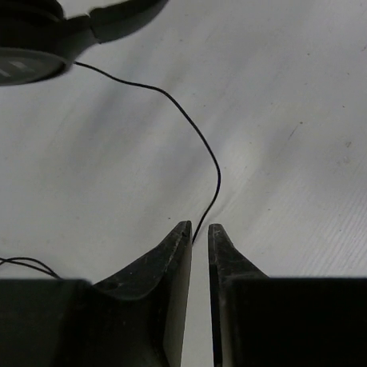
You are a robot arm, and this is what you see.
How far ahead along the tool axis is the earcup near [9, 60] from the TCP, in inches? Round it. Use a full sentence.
The forward distance from the fingertips along the gripper's pointing direction to the earcup near [9, 60] is 2 inches.
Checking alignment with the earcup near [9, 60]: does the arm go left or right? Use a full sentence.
Relative to the gripper, the earcup near [9, 60] is on the left.
